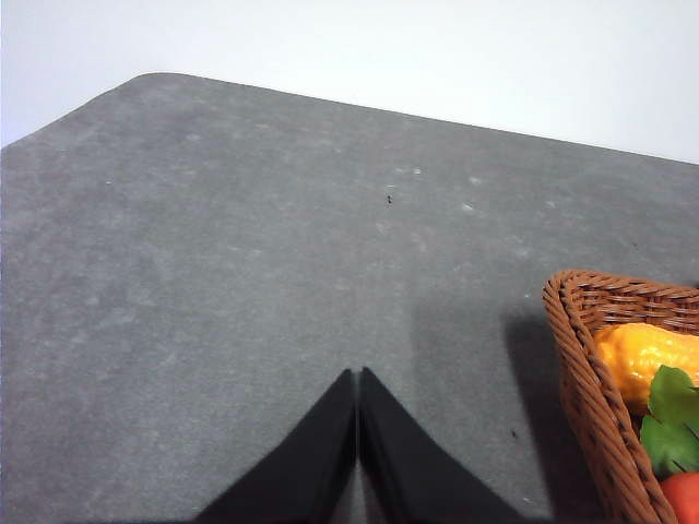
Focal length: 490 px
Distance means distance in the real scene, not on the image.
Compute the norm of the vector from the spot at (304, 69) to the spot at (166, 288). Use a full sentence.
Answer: The real-world distance between the spot at (304, 69) and the spot at (166, 288) is approximately 18.9 in.
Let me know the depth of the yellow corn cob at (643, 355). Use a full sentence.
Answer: Looking through the camera, the yellow corn cob at (643, 355) is about 9.8 in away.
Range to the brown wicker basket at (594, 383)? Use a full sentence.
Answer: The brown wicker basket at (594, 383) lies at roughly 8.5 in from the camera.
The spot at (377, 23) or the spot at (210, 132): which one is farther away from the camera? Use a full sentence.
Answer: Of the two, the spot at (377, 23) and the spot at (210, 132), the farther is the spot at (377, 23).
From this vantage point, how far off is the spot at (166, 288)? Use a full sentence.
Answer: In camera coordinates, the spot at (166, 288) has a depth of 12.8 in.
